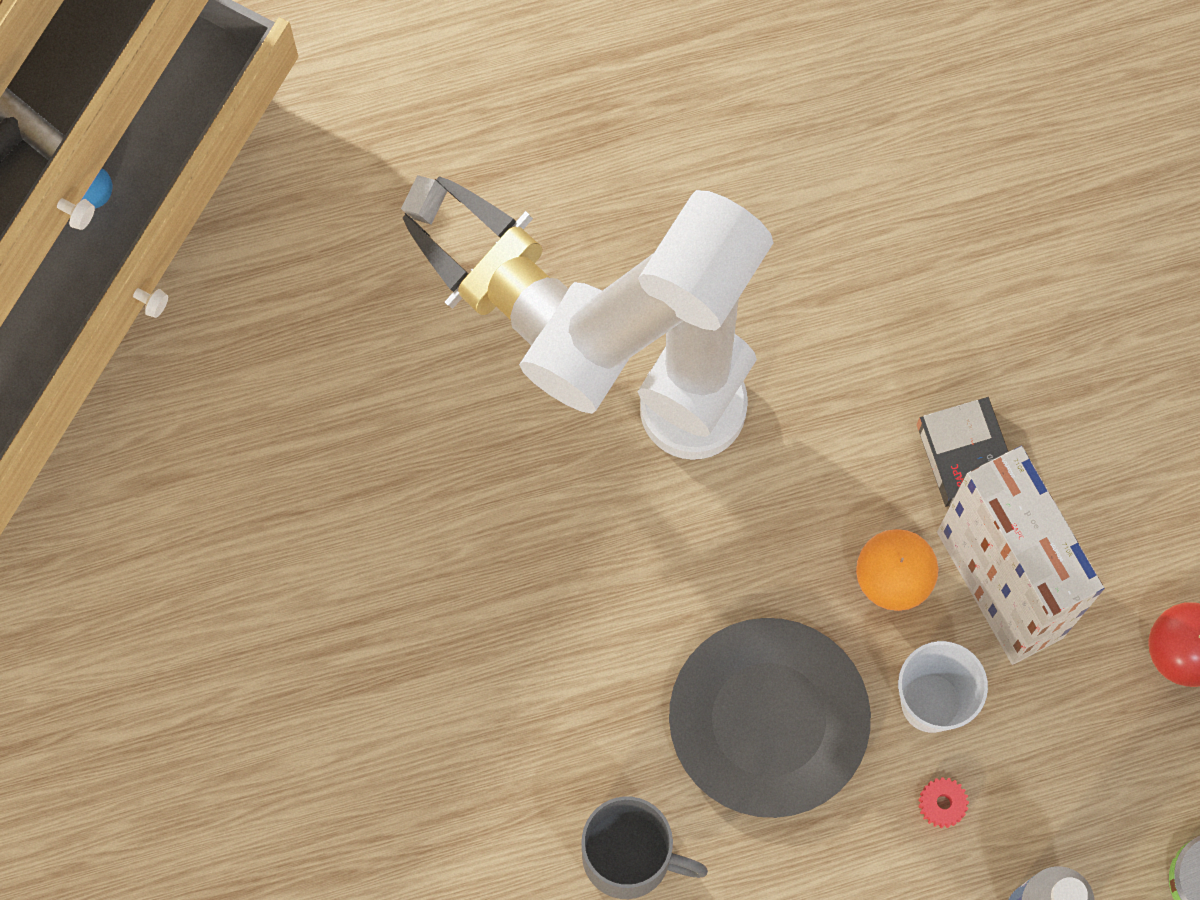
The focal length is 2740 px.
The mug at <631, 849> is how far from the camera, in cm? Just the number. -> 259
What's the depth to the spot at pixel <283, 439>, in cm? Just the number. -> 270
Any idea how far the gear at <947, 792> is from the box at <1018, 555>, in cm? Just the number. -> 28
